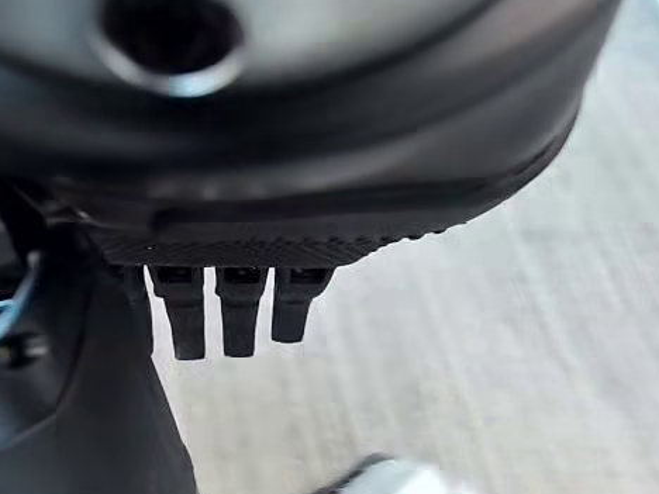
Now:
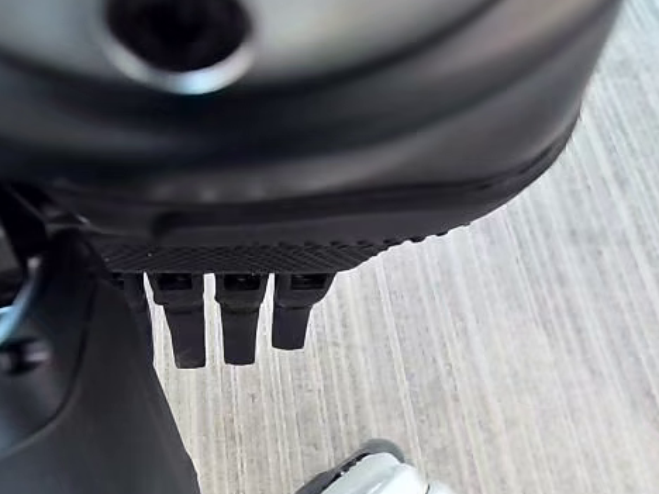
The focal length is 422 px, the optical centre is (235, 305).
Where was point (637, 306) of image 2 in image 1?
[596, 298]
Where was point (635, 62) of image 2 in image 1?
hidden
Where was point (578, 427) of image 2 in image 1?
[552, 418]
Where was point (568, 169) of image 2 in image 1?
hidden
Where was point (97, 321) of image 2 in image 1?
on the gripper
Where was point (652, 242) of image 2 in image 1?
[605, 237]
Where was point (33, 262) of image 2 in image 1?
on the gripper
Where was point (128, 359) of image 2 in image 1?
on the gripper
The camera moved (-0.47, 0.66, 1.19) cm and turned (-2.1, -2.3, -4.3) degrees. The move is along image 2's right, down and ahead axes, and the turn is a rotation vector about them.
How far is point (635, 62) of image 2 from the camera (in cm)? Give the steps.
In image 1: hidden, so can't triangulate
Depth by eye ≈ 64.9 cm
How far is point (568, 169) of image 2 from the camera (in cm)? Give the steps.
In image 1: hidden, so can't triangulate
Depth by eye ≈ 60.7 cm
